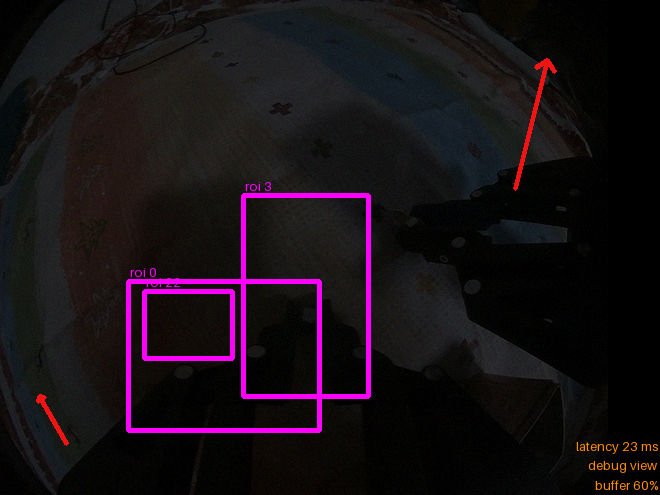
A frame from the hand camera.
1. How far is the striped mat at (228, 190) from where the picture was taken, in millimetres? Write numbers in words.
One hundred forty-two millimetres
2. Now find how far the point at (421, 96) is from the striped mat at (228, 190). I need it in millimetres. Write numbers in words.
Two hundred twelve millimetres
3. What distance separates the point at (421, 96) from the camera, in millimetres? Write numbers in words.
One hundred eighty-two millimetres
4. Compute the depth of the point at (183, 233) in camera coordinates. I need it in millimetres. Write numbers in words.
One hundred thirty-two millimetres
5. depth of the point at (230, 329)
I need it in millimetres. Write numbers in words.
One hundred seventeen millimetres
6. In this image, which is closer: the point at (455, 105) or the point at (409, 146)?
The point at (409, 146)
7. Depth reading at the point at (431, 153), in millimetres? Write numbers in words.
One hundred fifty-six millimetres
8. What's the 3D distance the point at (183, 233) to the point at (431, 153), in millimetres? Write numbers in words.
One hundred ninety-one millimetres
